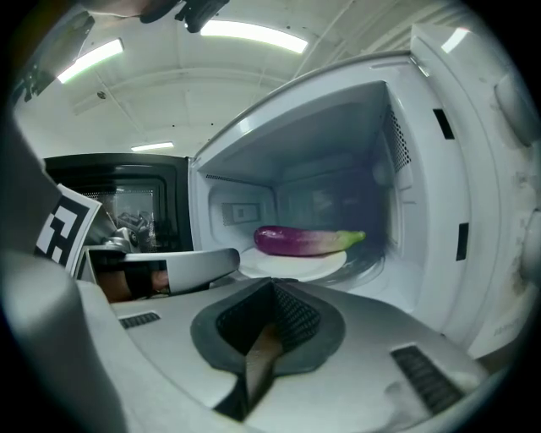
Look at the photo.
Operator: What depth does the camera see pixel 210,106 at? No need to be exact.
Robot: ~226 centimetres
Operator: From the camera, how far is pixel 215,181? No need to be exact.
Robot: ~24 centimetres
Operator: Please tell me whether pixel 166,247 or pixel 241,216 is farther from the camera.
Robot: pixel 241,216
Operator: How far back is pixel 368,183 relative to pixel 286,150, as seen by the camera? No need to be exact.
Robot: ~6 centimetres
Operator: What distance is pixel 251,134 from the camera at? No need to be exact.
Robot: ~13 centimetres
